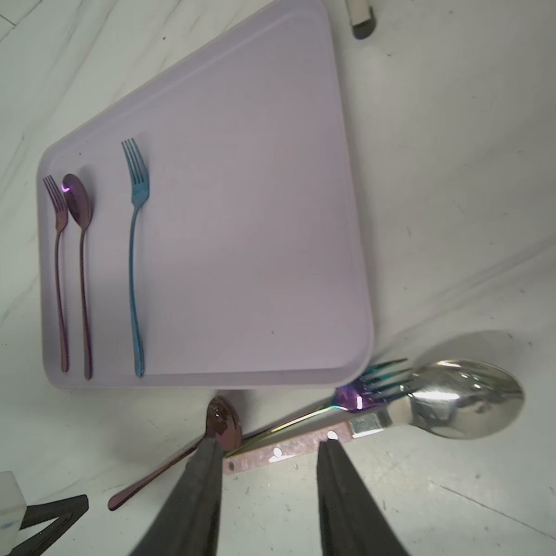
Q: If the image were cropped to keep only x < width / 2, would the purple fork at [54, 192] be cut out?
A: no
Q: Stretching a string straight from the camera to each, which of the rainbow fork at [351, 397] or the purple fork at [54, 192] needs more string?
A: the purple fork
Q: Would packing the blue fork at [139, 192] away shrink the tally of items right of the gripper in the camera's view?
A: no
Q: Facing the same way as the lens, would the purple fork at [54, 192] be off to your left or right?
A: left
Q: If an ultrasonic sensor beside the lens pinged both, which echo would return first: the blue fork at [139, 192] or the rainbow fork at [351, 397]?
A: the rainbow fork
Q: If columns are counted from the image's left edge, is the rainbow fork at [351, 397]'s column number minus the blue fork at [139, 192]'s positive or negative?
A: positive
